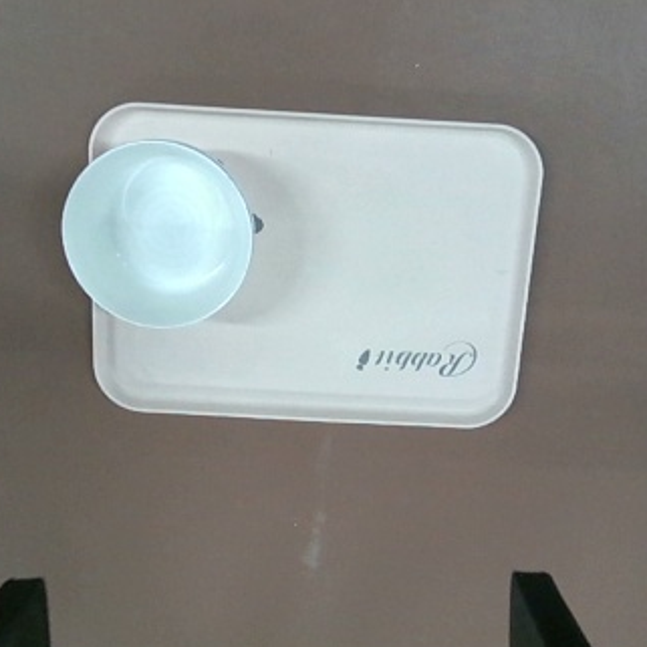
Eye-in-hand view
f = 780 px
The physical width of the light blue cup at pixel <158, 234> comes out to 11.7 centimeters.
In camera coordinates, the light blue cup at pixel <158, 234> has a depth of 52.7 centimeters.
